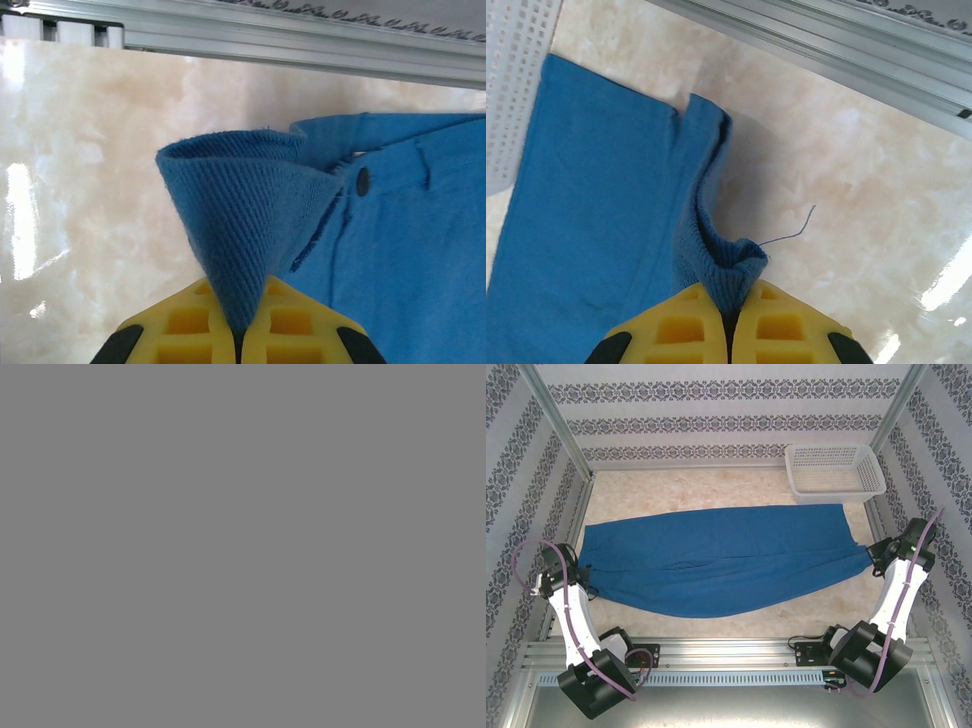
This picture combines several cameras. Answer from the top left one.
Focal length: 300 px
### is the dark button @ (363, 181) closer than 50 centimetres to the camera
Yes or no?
Yes

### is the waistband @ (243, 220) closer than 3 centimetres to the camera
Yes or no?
No

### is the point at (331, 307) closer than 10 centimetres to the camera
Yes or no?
No

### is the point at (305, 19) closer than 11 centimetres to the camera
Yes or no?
No

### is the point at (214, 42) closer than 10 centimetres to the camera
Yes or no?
No

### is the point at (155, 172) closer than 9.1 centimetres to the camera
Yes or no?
No

